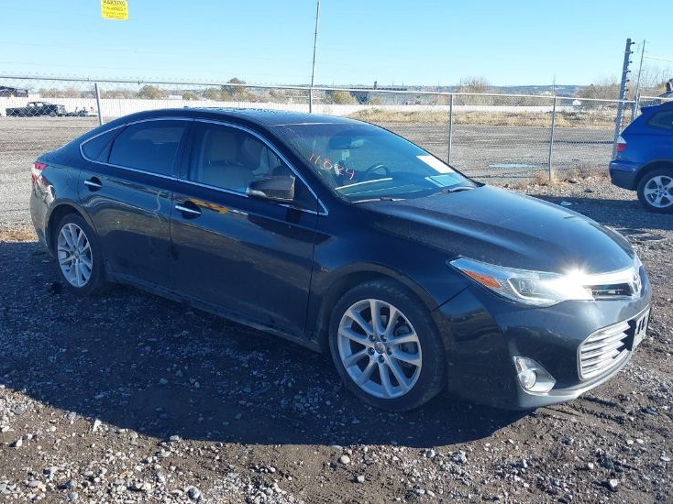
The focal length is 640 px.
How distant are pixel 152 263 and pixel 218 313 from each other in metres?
0.76

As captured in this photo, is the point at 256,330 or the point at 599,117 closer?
the point at 256,330

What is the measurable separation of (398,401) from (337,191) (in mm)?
1357

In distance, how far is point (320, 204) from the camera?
4.04 m

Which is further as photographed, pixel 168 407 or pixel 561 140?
pixel 561 140

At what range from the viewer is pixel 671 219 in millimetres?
9930

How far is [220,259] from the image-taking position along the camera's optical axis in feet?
14.6

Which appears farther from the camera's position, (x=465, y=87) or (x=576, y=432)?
(x=465, y=87)

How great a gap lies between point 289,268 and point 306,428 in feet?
3.34

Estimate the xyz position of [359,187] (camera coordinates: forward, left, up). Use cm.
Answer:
(433, -16, 44)

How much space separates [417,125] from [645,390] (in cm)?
3578

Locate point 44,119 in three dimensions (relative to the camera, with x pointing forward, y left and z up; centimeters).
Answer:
(3387, 1542, 700)

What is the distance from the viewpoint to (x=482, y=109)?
176 feet

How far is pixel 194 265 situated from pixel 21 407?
4.73 feet

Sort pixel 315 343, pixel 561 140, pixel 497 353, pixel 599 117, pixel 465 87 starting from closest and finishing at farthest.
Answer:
1. pixel 497 353
2. pixel 315 343
3. pixel 561 140
4. pixel 599 117
5. pixel 465 87

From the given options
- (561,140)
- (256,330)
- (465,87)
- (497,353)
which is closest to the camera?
(497,353)

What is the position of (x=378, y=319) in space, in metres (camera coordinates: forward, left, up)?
(3.75, -0.24, -0.39)

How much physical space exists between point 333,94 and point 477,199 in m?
22.7

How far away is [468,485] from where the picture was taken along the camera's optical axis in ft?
10.4

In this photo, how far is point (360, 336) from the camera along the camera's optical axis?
3.85 m

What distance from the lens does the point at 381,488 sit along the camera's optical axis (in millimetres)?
3120

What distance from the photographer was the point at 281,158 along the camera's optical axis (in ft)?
14.3

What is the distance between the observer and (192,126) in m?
4.90
